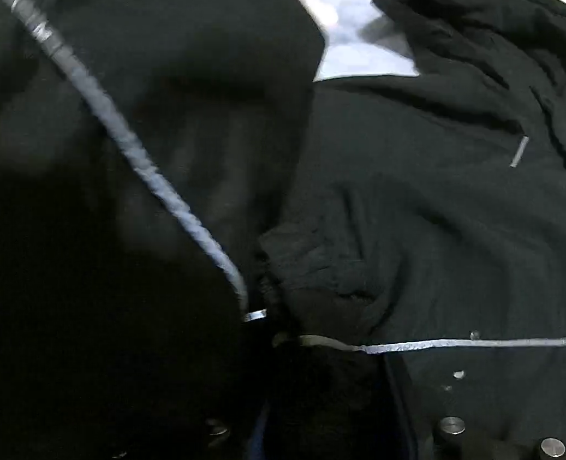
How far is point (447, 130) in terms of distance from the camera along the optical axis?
19.4cm

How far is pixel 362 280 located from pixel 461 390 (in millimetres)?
67

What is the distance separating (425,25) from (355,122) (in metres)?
0.179

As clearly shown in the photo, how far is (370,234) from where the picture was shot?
0.517 feet

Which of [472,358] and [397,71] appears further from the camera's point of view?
[397,71]

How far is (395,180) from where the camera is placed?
174 millimetres

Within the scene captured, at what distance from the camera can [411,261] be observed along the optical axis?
150 millimetres

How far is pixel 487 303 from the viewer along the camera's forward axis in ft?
0.450

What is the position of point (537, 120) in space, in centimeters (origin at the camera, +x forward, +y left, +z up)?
(20.8, -20.1, 9.9)

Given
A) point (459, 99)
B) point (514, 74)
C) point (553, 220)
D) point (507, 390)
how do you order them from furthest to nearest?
point (514, 74) > point (459, 99) > point (553, 220) > point (507, 390)

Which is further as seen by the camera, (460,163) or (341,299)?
(460,163)

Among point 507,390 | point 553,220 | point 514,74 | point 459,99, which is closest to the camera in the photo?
point 507,390

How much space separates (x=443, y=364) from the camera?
126 millimetres

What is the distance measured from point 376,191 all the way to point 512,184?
0.094 metres

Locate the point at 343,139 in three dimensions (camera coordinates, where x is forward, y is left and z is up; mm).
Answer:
(188, -33, 53)

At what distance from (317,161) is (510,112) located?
0.159 meters

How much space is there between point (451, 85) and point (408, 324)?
177 mm

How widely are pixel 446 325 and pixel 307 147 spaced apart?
4.62 inches

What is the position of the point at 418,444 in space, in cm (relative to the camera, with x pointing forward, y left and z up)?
(6.3, -3.1, -5.0)

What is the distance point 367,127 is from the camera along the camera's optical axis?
0.193 metres

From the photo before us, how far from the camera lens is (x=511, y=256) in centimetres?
14.8

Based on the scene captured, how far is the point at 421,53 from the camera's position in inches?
10.51

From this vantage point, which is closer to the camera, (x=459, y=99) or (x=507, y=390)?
(x=507, y=390)
